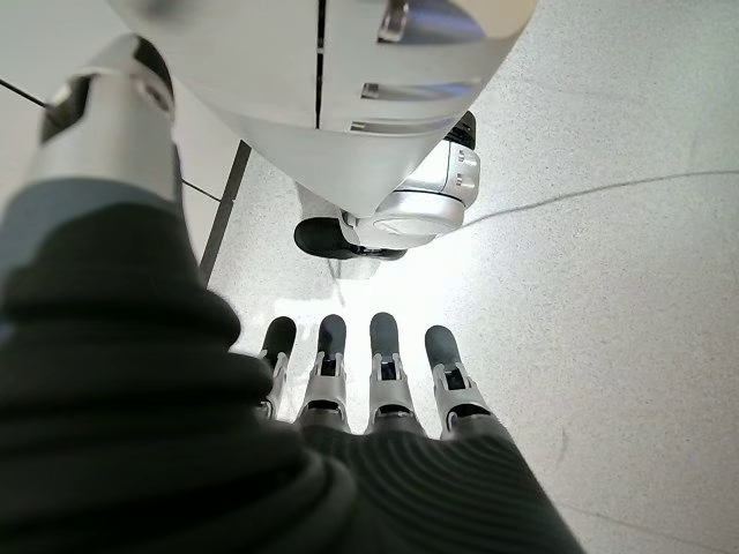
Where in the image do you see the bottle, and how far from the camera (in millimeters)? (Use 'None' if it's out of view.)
None
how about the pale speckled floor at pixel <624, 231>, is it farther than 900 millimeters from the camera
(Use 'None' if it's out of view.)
no
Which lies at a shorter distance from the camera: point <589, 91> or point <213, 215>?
point <213, 215>
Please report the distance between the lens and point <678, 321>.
561 millimeters
